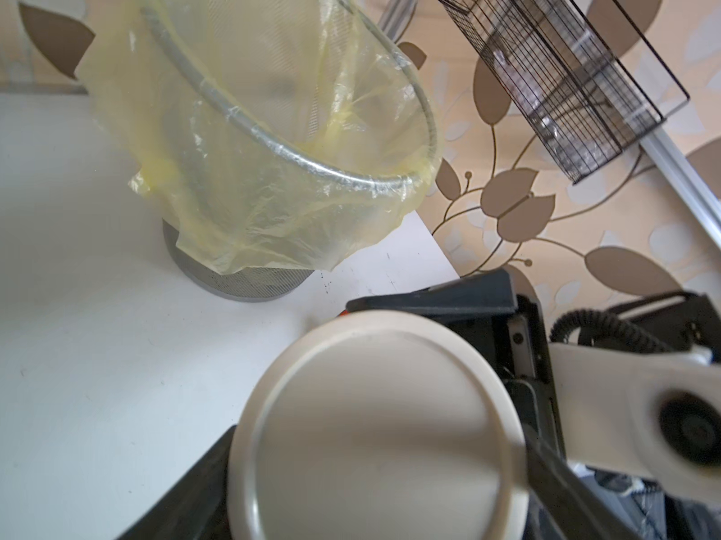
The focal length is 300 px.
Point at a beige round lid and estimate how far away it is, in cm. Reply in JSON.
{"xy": [378, 447], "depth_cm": 8.1}
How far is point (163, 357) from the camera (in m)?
0.336
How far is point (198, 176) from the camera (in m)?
0.205
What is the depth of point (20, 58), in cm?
36.9
